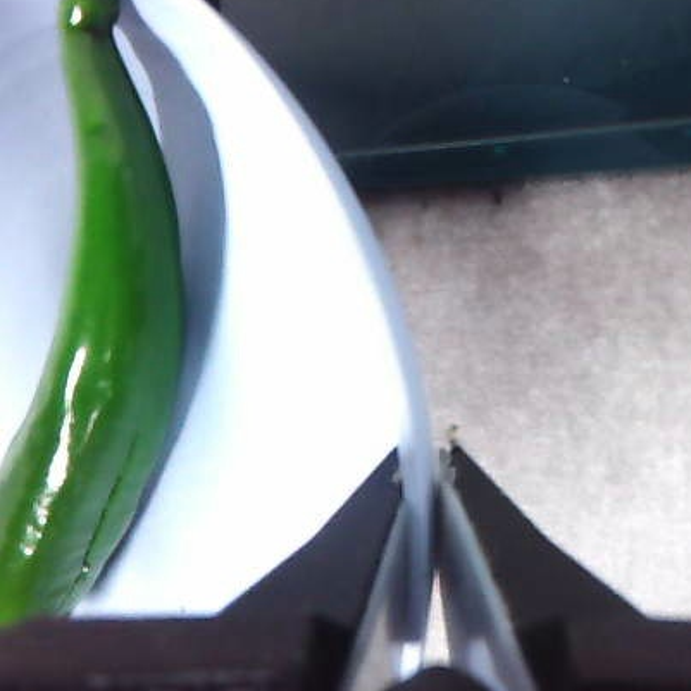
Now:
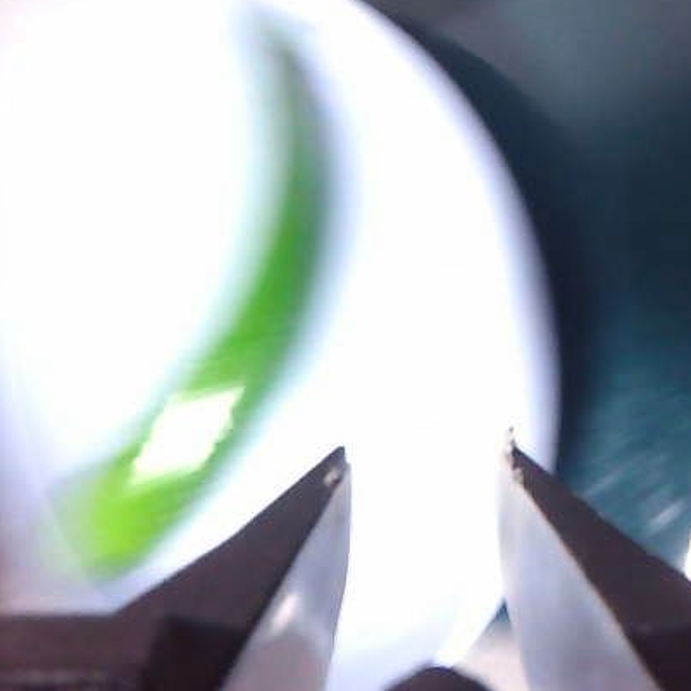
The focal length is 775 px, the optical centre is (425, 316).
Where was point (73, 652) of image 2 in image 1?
on the gripper
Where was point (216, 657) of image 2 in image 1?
on the gripper
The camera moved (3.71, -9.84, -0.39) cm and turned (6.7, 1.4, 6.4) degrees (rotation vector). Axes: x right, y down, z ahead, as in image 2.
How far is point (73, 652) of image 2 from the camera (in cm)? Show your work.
Same point in image 1: it moves with the camera, so can't triangulate
Depth by eye ≈ 5.5 cm
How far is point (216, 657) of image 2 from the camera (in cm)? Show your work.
Same point in image 1: it moves with the camera, so can't triangulate
Depth by eye ≈ 6.9 cm
